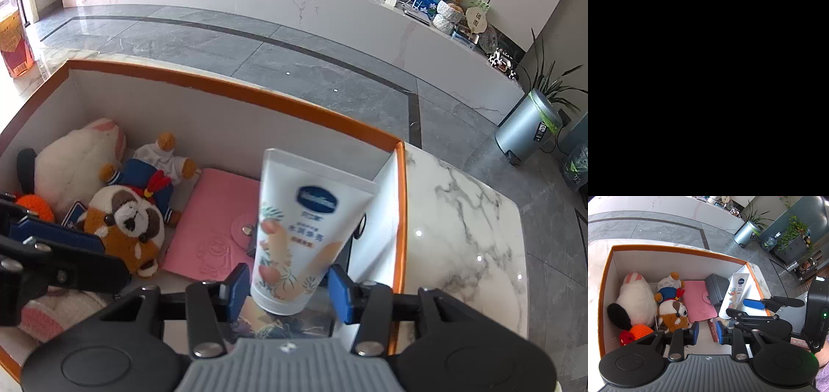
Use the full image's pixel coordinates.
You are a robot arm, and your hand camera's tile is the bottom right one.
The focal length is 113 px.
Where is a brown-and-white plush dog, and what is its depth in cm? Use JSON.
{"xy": [672, 312], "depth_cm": 17.5}
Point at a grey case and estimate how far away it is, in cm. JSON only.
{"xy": [716, 288], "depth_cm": 26.3}
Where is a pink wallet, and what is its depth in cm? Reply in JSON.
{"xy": [698, 299], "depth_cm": 26.0}
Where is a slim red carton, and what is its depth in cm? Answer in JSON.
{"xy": [712, 330], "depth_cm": 25.1}
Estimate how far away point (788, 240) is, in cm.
181.6
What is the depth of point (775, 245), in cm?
210.0
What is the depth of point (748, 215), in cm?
143.4
